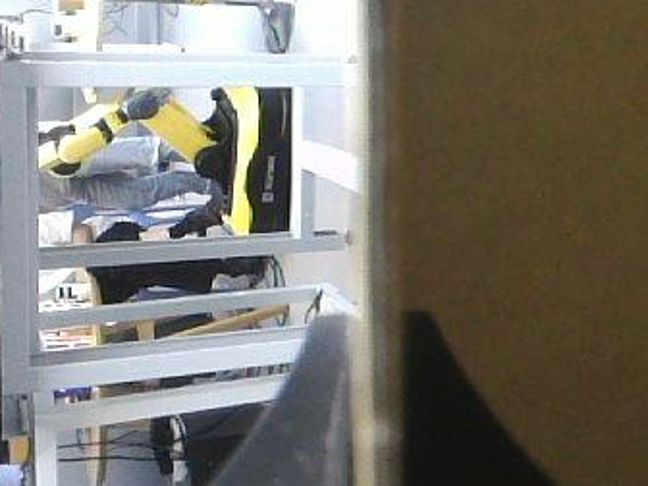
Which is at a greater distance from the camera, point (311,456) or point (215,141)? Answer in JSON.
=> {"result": "point (215,141)"}
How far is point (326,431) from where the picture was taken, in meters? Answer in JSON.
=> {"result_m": 0.09}
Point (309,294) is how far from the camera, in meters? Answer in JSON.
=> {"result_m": 3.59}
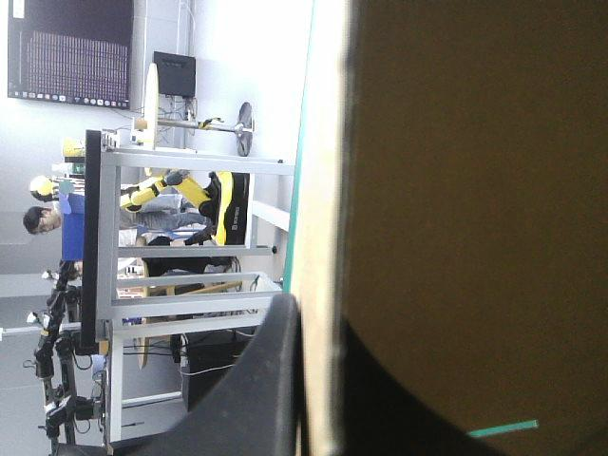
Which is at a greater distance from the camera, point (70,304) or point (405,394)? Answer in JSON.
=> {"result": "point (70,304)"}
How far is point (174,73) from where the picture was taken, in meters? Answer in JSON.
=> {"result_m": 5.59}
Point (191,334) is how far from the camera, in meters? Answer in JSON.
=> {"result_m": 2.61}
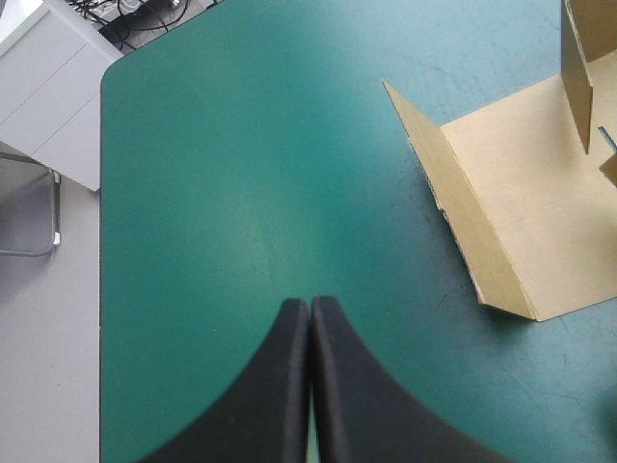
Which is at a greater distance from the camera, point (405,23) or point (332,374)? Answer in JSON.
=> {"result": "point (405,23)"}
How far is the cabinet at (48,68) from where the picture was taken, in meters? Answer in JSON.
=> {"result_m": 1.37}
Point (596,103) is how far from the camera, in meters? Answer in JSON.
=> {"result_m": 0.37}
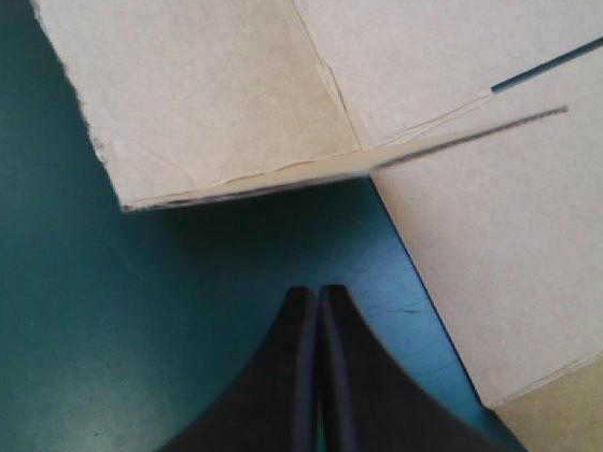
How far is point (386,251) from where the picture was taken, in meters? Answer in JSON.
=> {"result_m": 0.20}
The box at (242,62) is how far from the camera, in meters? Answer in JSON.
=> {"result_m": 0.21}
